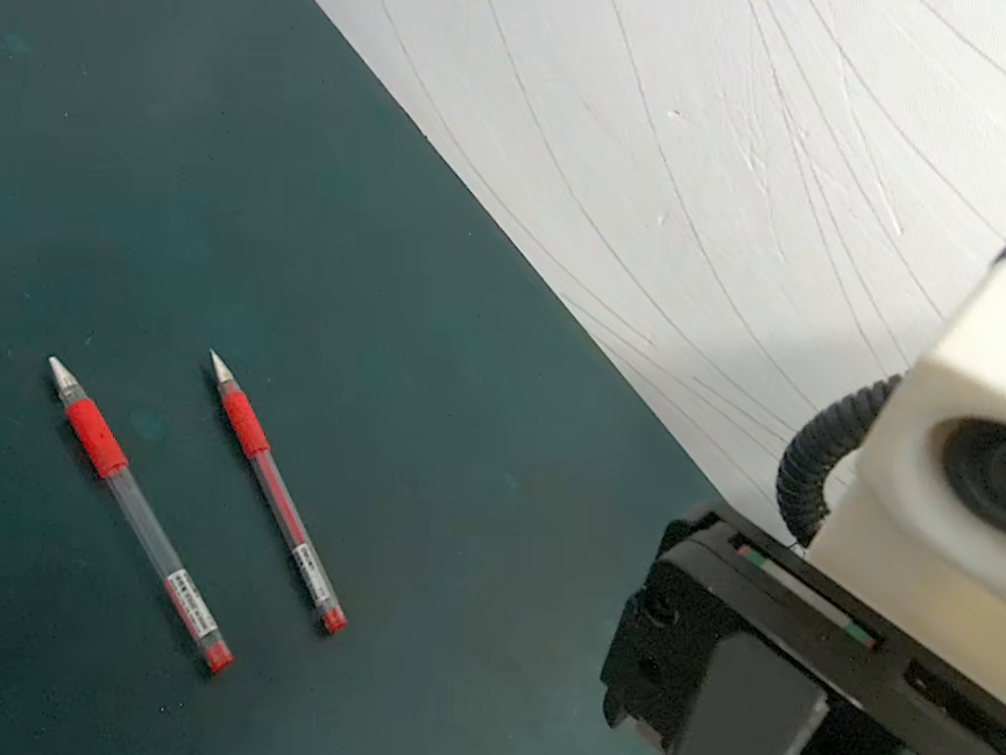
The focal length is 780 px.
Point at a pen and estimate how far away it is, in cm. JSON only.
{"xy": [87, 421], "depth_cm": 30.6}
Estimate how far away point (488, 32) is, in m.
0.678
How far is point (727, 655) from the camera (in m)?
0.152
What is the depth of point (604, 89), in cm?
65.5
